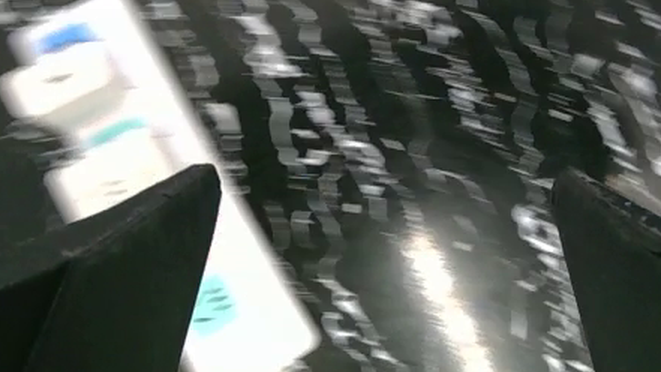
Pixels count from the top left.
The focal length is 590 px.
<question>Which way should I slide the picture under the crop box to centre the white power strip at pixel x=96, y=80, right or left?</question>
<answer>right</answer>
<question>Would a gripper entering from the left border of the photo reach the white power strip sooner than one entering from the right border?</question>
<answer>yes</answer>
